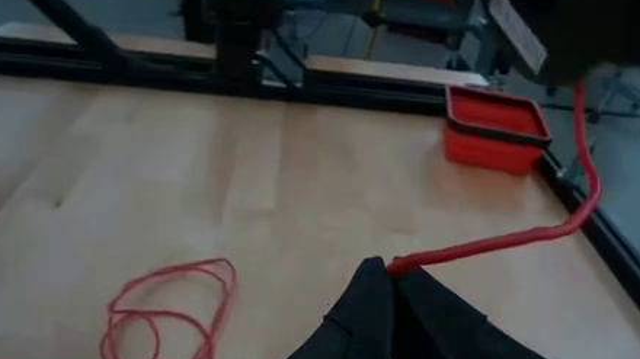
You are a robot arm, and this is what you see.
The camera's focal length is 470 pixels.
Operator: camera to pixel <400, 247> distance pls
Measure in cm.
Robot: Roughly 39.6 cm.
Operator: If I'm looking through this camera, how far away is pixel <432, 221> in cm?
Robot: About 43.2 cm from the camera.
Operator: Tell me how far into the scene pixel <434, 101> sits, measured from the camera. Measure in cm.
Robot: Pixel <434, 101> sits about 62.2 cm away.
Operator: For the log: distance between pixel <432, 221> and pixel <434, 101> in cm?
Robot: Close to 24.2 cm.
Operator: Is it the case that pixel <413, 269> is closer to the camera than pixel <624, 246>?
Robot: yes
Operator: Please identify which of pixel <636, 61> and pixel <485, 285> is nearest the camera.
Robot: Pixel <636, 61>, it seems.
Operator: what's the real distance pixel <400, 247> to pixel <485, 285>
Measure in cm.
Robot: My estimate is 7.5 cm.
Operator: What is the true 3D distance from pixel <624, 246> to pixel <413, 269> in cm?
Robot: Close to 40.2 cm.
